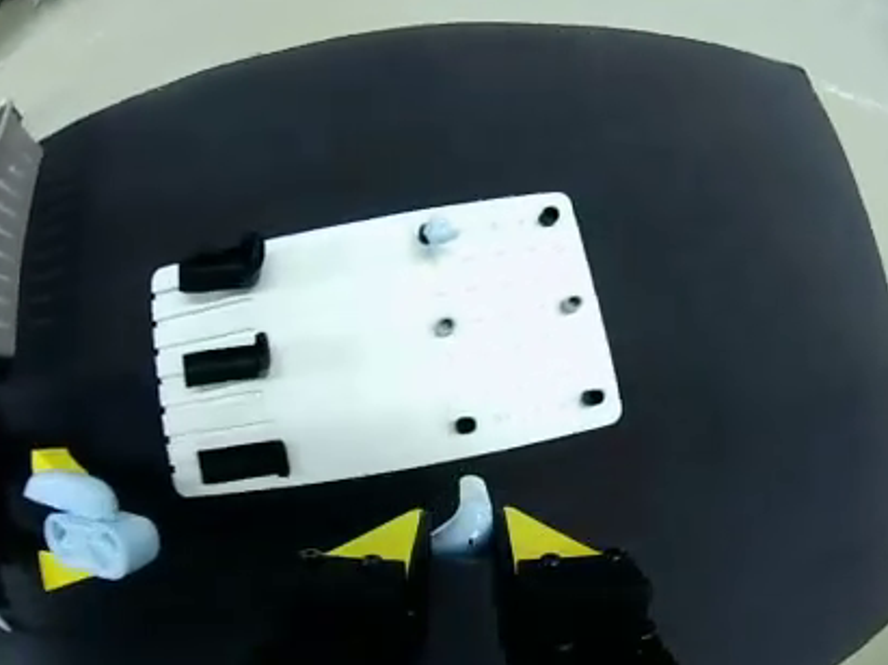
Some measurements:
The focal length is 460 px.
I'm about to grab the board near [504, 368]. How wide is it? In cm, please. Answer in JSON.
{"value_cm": 15.7}

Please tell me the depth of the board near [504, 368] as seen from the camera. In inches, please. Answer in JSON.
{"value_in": 10.9}

